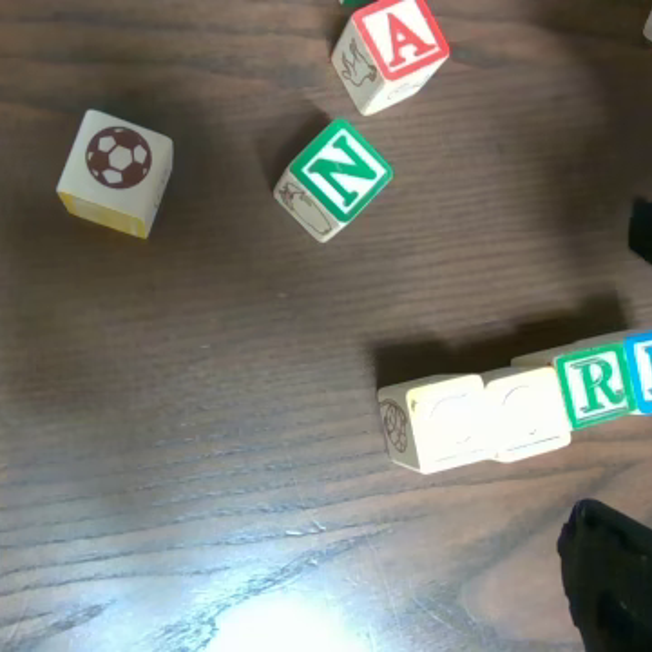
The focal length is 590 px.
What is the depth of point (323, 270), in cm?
23.5
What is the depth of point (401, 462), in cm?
22.0
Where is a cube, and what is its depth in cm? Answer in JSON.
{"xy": [116, 172], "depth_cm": 19.3}
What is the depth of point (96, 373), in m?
0.216
